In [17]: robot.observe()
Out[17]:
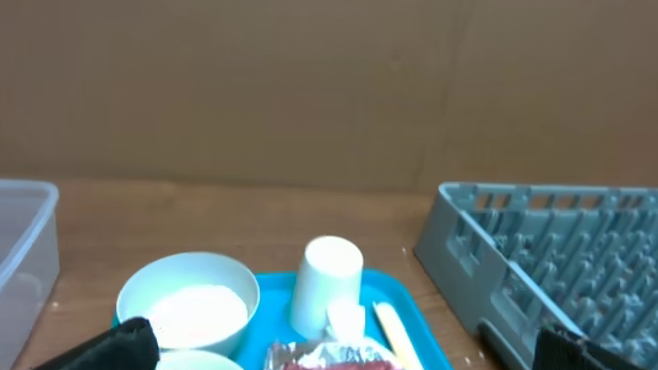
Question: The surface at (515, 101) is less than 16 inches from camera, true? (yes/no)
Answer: no

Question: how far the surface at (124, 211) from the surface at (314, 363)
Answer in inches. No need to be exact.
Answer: 15

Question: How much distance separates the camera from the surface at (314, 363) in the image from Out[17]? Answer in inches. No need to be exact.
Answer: 11

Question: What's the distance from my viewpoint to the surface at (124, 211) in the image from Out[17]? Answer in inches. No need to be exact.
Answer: 21

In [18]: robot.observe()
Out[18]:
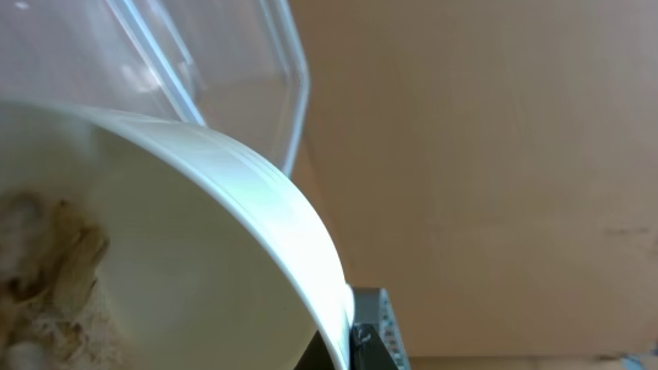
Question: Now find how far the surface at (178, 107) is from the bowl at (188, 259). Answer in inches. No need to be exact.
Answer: 9

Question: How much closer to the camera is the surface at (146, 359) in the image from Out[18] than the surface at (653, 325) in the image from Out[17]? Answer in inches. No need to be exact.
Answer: 14

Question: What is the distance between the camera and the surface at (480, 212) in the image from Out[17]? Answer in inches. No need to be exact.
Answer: 22

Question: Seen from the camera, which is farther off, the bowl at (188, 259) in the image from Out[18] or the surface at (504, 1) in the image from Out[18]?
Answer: surface at (504, 1) in the image from Out[18]

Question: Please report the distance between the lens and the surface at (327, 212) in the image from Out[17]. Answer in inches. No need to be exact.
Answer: 25

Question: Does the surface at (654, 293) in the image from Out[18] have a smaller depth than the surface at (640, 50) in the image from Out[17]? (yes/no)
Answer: no

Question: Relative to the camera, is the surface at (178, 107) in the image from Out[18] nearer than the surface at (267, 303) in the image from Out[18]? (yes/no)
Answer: no

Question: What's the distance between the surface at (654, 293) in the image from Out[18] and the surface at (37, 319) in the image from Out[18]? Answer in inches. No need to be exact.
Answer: 45

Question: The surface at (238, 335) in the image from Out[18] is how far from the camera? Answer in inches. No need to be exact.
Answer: 5

